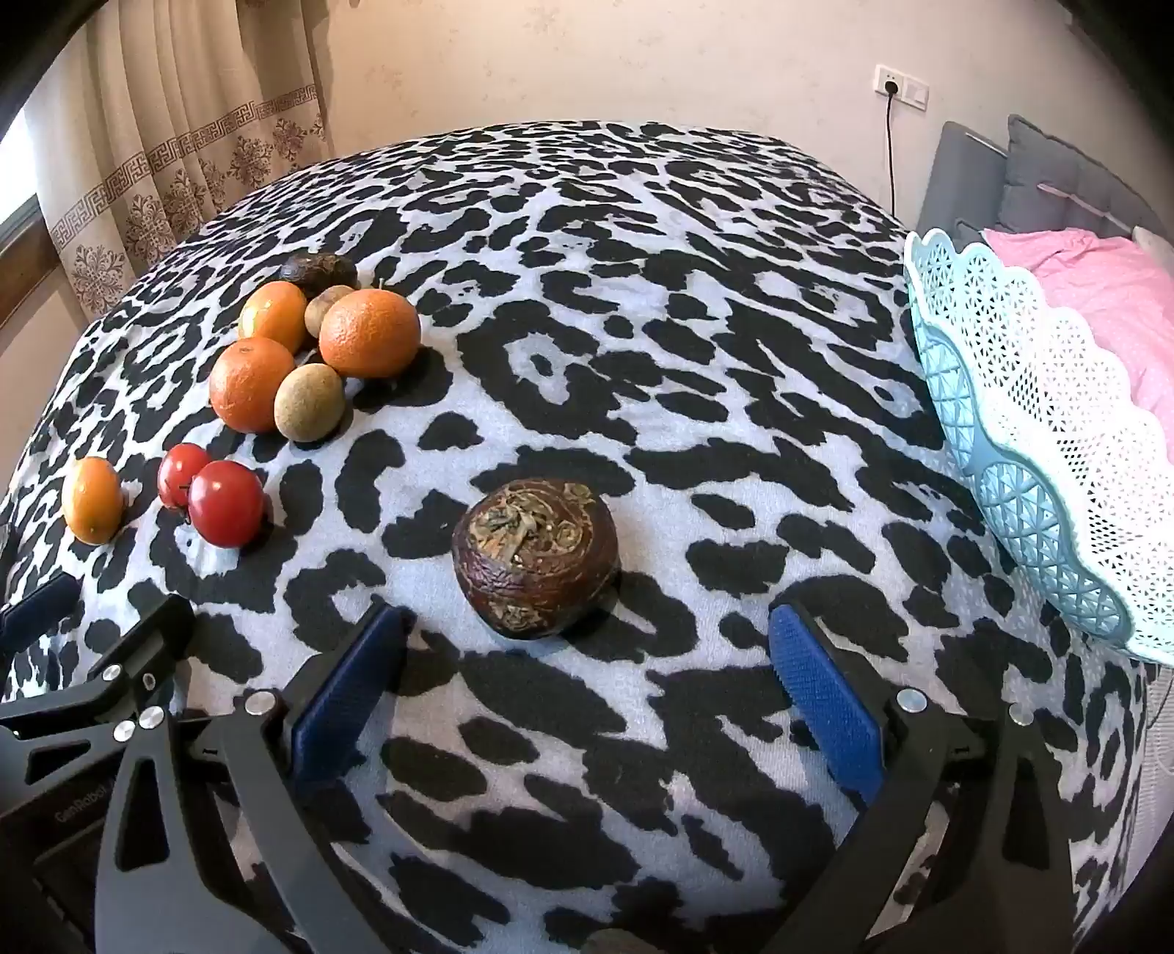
> How about the dark brown wrinkled fruit located at 536,555, does it exceed 2 cm across? Return a boolean.
True
> What's the range from the camera to the dark brown wrinkled fruit located at 536,555, in centimetres?
9.8
> What's the range from the camera to the orange located at 368,336, in centimetres?
13.8
